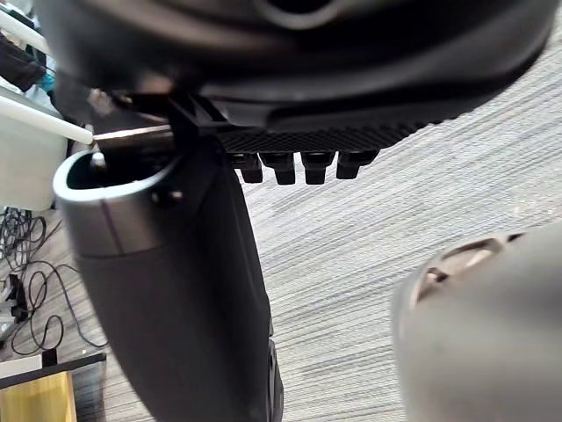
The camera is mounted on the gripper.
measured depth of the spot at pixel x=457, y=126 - 52 centimetres.
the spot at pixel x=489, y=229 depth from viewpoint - 46 centimetres.
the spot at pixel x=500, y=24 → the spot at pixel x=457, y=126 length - 58 centimetres.
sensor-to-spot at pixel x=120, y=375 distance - 83 centimetres.
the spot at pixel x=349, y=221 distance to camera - 58 centimetres.
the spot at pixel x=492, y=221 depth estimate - 46 centimetres.
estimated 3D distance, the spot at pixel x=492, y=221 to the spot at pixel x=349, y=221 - 25 centimetres.
